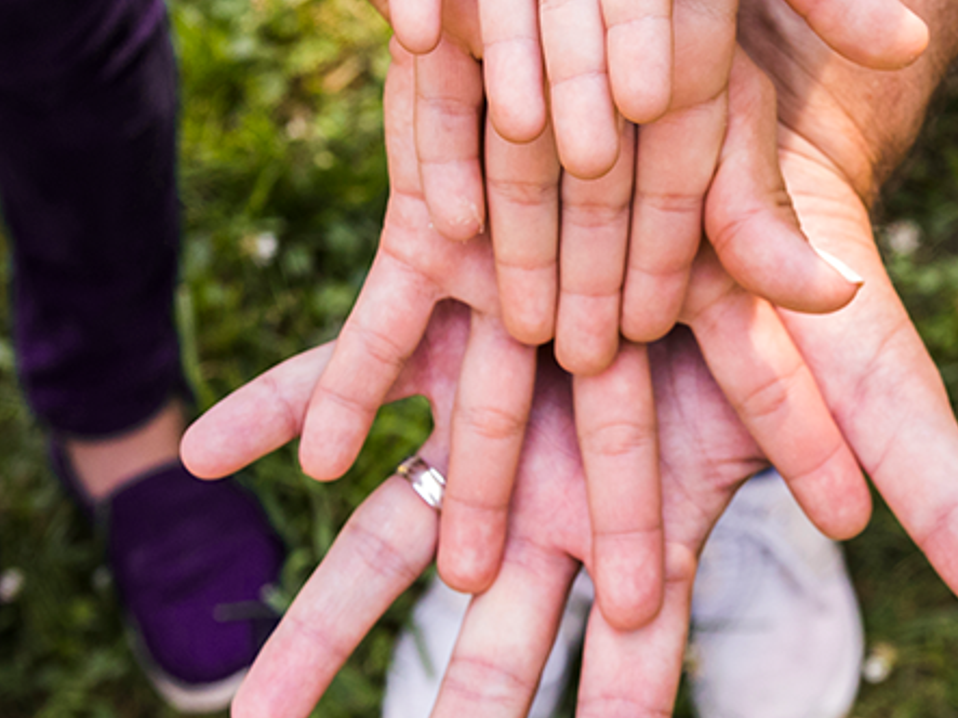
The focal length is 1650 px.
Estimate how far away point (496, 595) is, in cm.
69.0
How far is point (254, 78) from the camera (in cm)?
117.4
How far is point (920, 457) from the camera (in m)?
0.645
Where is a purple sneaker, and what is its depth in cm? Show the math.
Location: (189, 578)
Opposite edges: (152, 472), (230, 701)
Size in the image = √((230 − 152)² + (701 − 472)²) = 242 px
Real size ≈ 14.0 cm
Depth = focal length × real size / size in the image = 1650 × 14.0 / 242 = 95.5 cm
